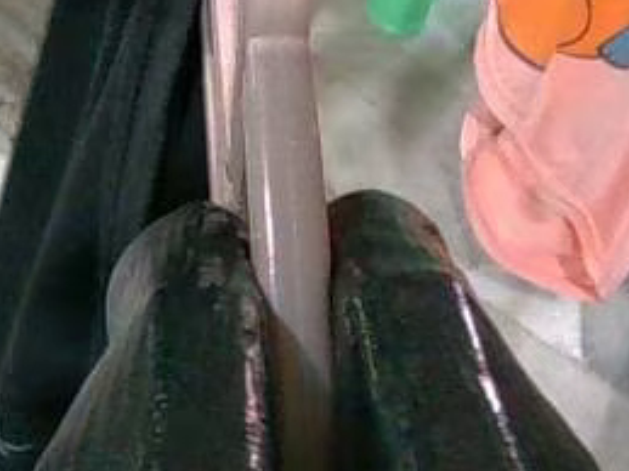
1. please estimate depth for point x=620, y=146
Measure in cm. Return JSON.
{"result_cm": 77.7}
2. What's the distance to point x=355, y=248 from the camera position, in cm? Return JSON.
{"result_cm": 8.0}
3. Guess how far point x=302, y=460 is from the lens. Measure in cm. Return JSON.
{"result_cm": 7.2}
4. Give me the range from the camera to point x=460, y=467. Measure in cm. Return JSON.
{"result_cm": 6.2}
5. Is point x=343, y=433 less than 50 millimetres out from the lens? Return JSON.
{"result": false}
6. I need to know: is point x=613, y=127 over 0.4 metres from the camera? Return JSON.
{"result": true}
